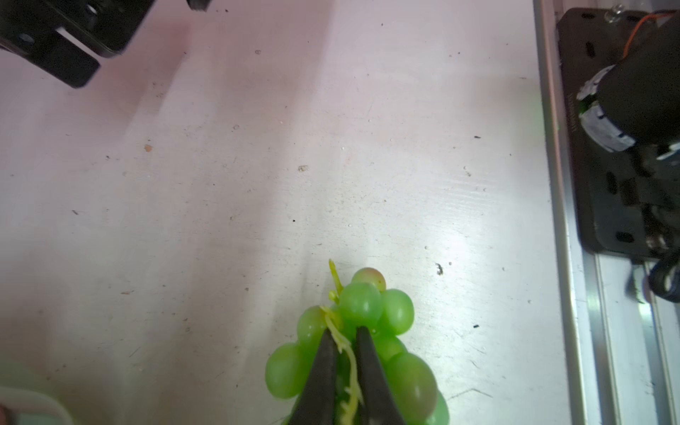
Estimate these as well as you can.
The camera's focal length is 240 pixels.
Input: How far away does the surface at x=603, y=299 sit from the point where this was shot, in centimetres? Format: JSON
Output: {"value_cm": 15}
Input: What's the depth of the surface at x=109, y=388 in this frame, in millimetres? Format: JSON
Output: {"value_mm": 149}
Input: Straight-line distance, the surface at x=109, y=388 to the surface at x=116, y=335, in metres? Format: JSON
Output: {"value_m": 0.03}
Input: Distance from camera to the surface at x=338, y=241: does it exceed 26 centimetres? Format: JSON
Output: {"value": false}
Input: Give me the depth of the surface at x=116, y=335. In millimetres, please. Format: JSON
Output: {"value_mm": 158}
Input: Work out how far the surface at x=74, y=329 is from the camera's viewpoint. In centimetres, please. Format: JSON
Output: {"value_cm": 16}
